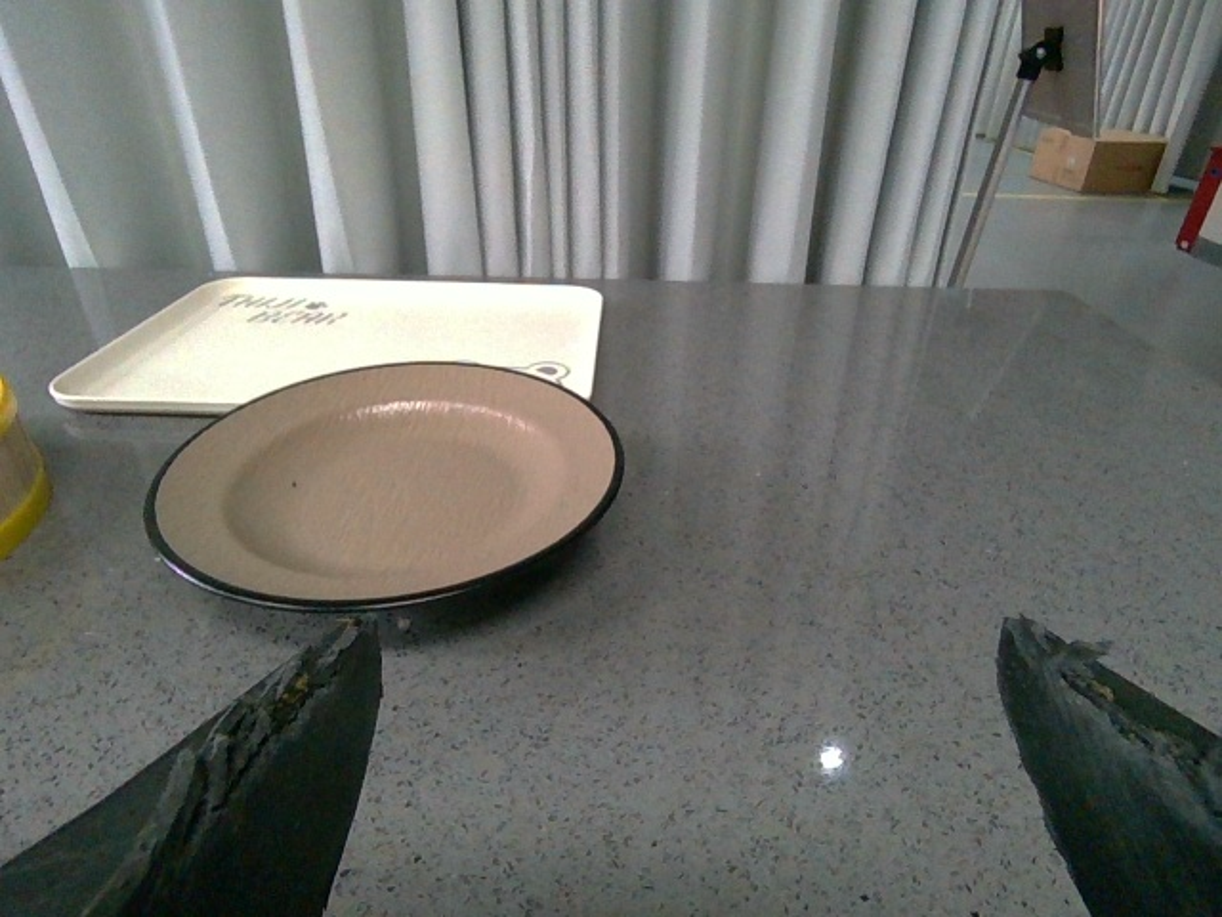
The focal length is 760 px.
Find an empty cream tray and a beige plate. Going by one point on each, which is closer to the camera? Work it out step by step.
Empty cream tray: at (327, 335), depth ≈ 64.4 cm
Beige plate: at (384, 484), depth ≈ 41.7 cm
Compare the depths: 41.7 < 64.4
Answer: beige plate
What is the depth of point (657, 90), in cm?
73.4
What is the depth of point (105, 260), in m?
0.80
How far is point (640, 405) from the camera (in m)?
0.55
